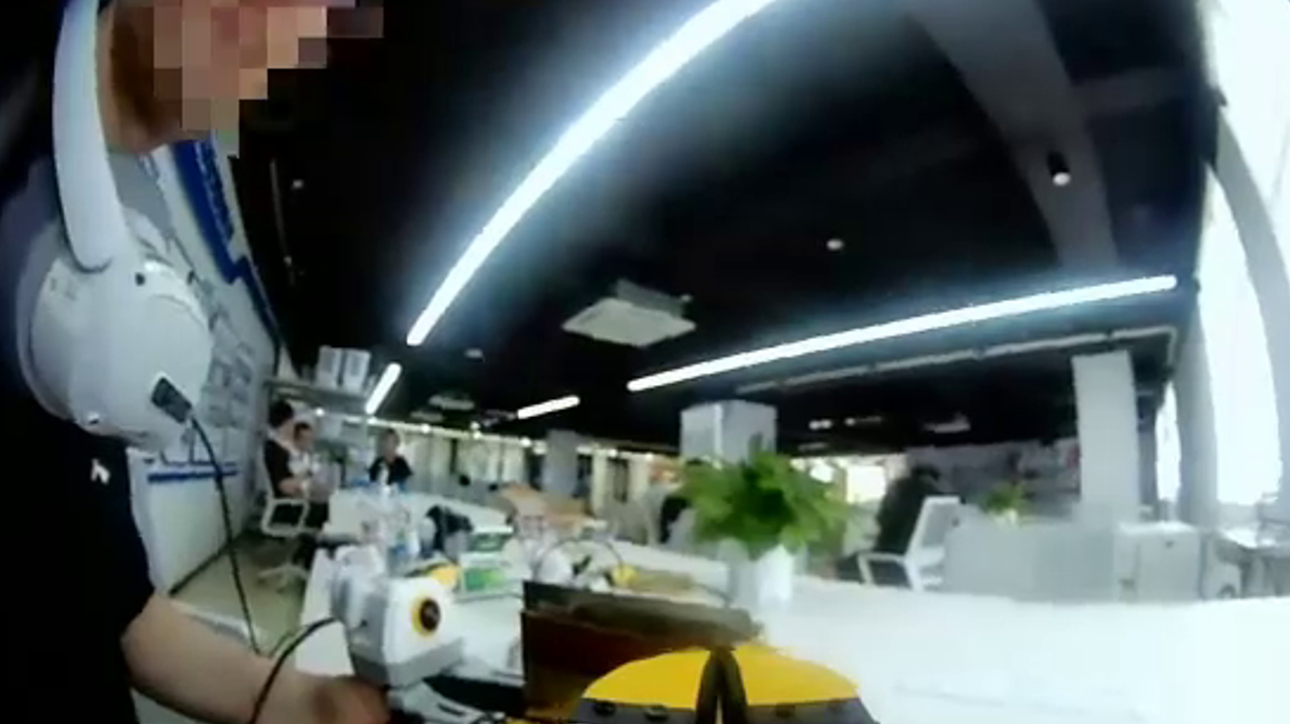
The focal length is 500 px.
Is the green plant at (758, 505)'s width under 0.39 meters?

yes

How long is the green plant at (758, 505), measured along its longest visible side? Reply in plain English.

Roughly 0.275 meters.

